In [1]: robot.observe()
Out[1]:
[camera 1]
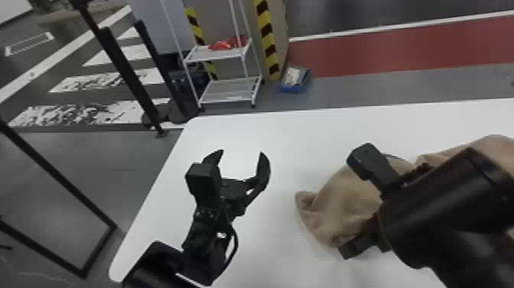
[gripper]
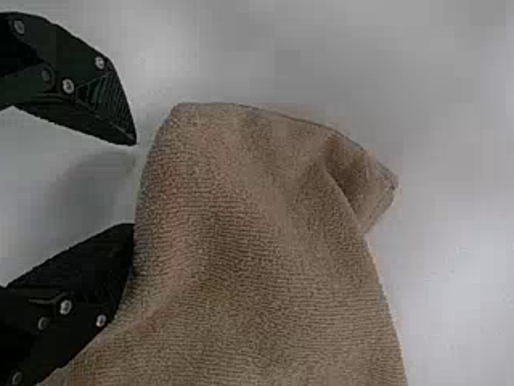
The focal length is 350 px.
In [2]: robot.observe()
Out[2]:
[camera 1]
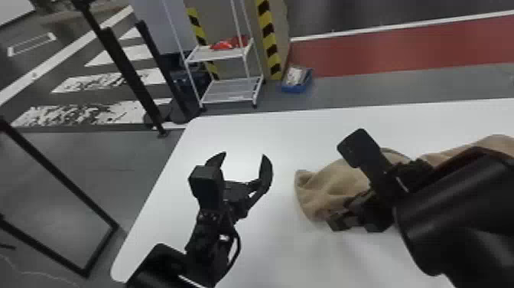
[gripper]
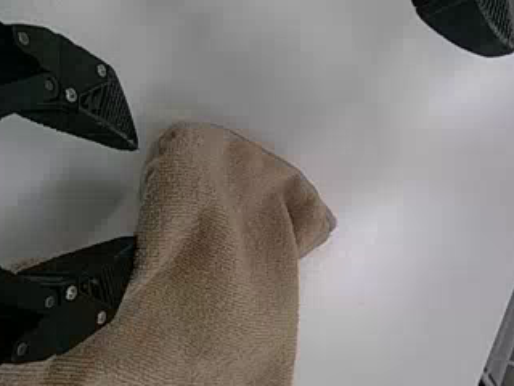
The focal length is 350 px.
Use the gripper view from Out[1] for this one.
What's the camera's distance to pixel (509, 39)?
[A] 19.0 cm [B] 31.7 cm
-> B
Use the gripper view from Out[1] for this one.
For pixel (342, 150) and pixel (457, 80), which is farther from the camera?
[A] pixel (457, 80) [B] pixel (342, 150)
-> A
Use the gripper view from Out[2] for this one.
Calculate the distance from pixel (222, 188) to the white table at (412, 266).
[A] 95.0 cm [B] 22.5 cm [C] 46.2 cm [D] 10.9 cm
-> B
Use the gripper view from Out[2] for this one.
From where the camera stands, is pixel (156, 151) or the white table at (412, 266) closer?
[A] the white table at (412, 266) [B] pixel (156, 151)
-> B
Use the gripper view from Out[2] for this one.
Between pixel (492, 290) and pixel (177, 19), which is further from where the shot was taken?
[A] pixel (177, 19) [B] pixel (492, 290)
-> B
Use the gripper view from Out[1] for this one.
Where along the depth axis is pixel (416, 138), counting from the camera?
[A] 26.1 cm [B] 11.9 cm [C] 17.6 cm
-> A
